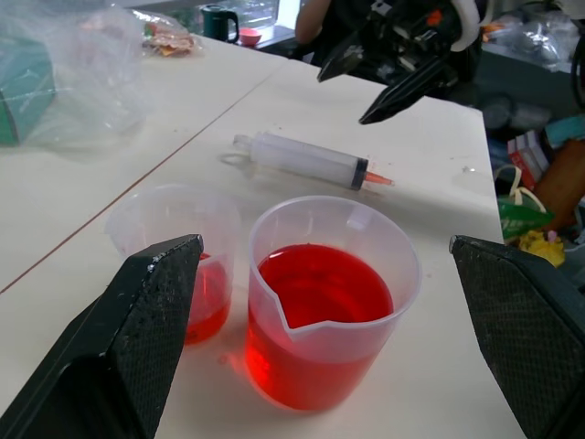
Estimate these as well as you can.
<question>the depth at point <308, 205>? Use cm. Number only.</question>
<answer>22.2</answer>
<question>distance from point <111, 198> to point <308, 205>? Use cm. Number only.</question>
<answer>21.5</answer>
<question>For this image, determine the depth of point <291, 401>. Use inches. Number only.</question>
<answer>8.5</answer>
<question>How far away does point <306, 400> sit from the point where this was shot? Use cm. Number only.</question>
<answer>21.2</answer>
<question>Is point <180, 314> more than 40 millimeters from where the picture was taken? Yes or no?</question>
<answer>yes</answer>
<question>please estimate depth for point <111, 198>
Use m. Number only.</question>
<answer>0.340</answer>
